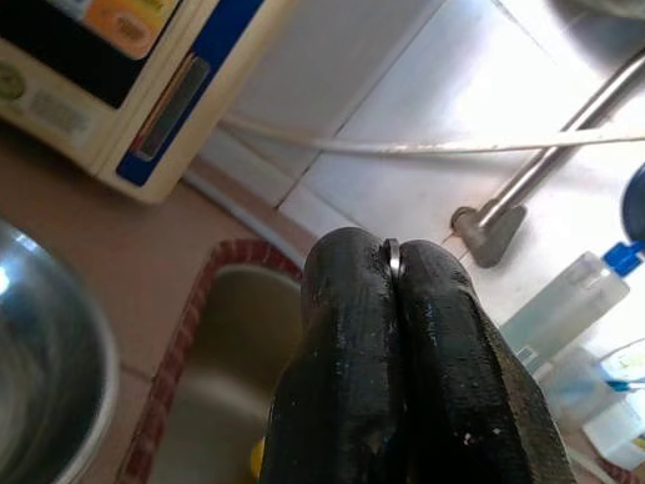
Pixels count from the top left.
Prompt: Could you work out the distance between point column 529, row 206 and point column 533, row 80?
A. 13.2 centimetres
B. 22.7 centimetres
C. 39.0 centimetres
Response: A.

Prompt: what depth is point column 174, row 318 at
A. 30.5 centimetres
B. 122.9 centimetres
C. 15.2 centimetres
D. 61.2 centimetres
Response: A.

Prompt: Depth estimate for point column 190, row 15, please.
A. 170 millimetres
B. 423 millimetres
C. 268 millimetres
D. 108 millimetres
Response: C.

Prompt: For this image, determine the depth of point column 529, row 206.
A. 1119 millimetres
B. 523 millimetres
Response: B.

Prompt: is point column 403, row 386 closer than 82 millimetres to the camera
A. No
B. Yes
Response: B.

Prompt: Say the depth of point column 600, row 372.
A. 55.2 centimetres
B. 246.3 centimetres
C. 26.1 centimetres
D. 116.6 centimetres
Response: A.

